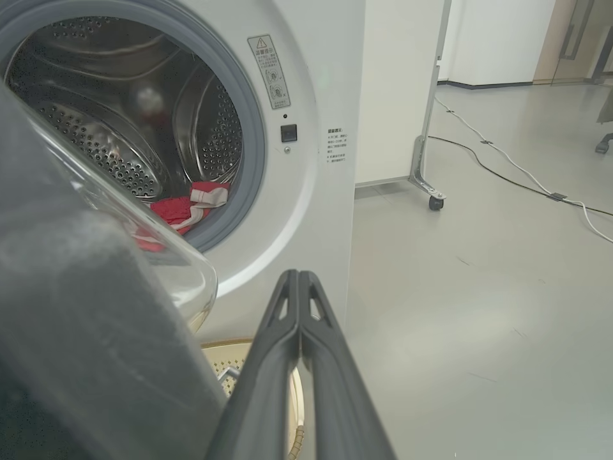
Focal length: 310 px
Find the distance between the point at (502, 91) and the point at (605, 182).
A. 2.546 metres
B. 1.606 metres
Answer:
B
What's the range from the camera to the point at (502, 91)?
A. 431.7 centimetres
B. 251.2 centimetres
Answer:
B
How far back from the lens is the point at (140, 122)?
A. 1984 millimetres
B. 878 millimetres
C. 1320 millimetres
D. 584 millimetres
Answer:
D
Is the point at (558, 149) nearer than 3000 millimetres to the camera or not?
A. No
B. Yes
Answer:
B
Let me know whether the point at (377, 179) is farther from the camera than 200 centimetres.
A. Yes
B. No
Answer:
B
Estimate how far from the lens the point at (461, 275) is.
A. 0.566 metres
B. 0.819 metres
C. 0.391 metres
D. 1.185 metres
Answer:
B
